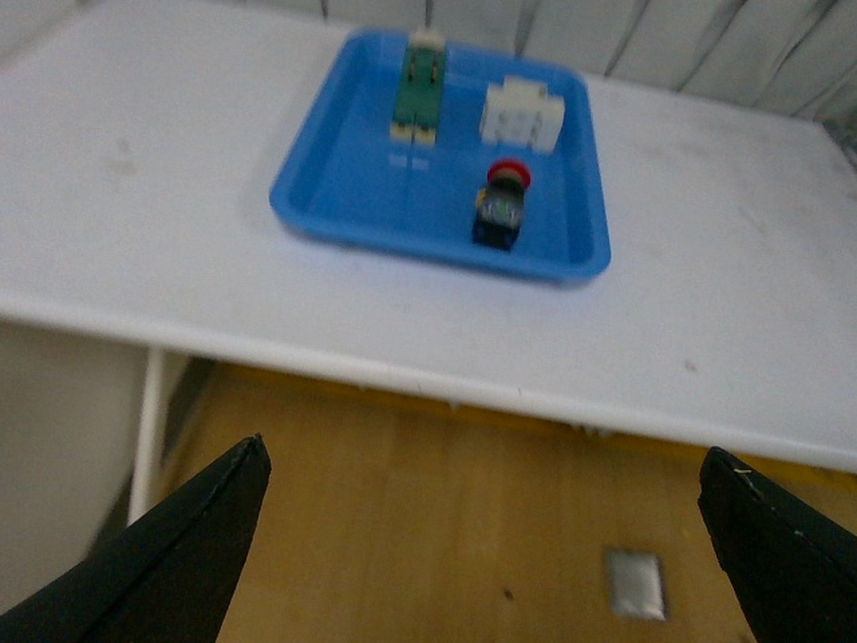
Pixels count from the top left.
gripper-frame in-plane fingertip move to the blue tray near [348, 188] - 76 millimetres to the left; 54 millimetres down
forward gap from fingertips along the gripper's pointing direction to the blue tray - 378 millimetres
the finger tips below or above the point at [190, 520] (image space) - above
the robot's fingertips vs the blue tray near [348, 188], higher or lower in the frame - lower
